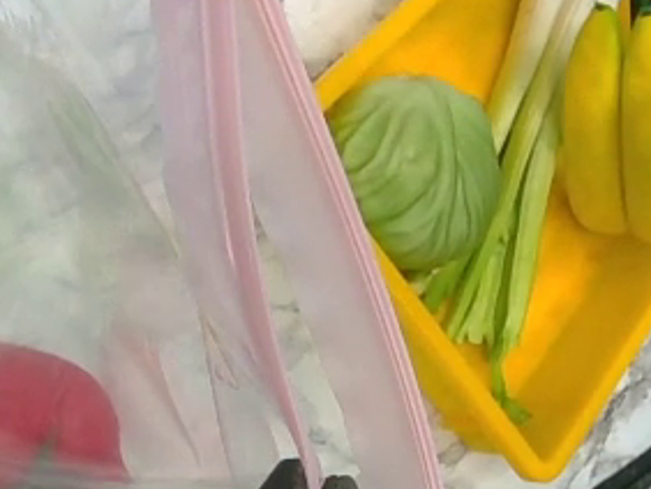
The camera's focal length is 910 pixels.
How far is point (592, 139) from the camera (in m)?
0.528
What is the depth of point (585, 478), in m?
0.611
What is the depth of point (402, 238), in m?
0.436
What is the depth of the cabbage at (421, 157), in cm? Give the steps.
Actual span ~ 9.2 cm
Edges: (393, 79), (457, 257)
Apparent span = sqrt((457 - 393)**2 + (257 - 79)**2) = 189 px
Depth = focal length * actual span / apparent span = 910 * 9.2 / 189 = 44.3 cm
